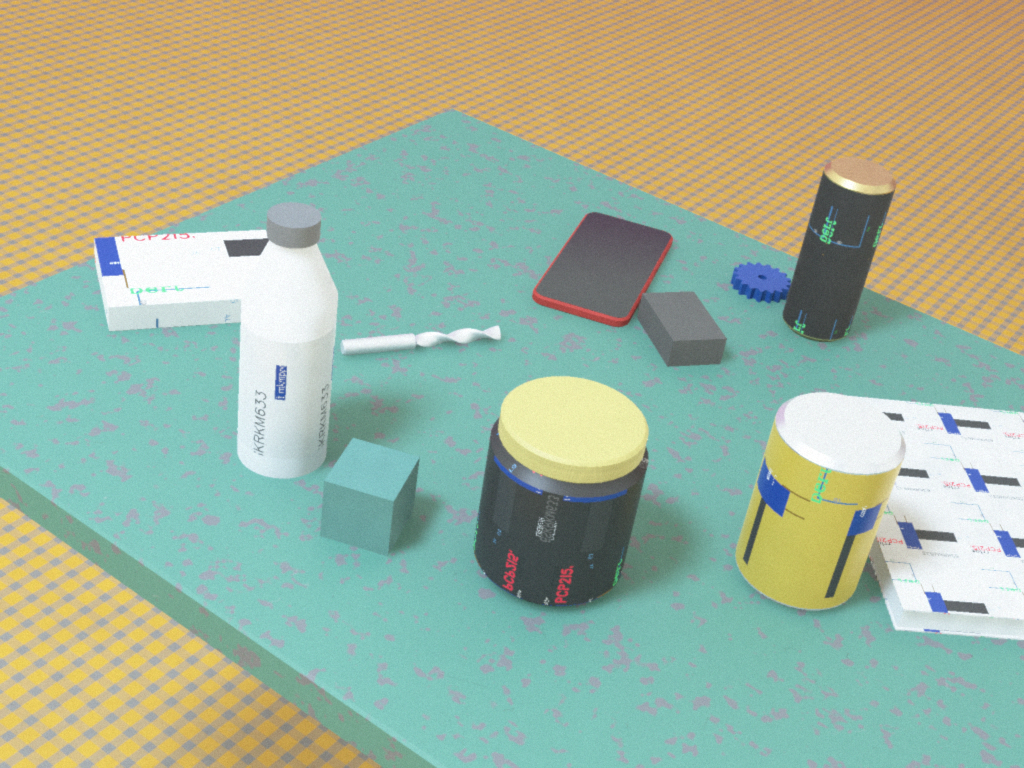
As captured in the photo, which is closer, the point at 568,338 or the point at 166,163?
the point at 568,338

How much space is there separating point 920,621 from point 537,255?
44.9 cm

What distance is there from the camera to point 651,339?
1.04 meters

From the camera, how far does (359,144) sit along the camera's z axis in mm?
2661

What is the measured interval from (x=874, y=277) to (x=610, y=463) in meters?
1.87

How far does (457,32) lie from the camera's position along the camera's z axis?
3206 mm

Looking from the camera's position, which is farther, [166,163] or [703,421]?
[166,163]

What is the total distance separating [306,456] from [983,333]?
179.8 centimetres

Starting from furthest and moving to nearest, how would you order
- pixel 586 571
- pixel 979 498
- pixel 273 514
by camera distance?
pixel 979 498 > pixel 273 514 > pixel 586 571

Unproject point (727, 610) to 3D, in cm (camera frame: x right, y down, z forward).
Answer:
(12.5, 13.1, 81.1)

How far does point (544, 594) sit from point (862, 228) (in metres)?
0.40

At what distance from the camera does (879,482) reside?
76.6 cm

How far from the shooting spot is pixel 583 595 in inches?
30.96

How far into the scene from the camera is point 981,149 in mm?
3054

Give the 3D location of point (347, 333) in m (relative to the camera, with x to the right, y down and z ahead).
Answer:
(-0.117, -0.036, 0.995)

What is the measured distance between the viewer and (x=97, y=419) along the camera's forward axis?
877 millimetres

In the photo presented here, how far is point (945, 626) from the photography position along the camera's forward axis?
0.82 metres
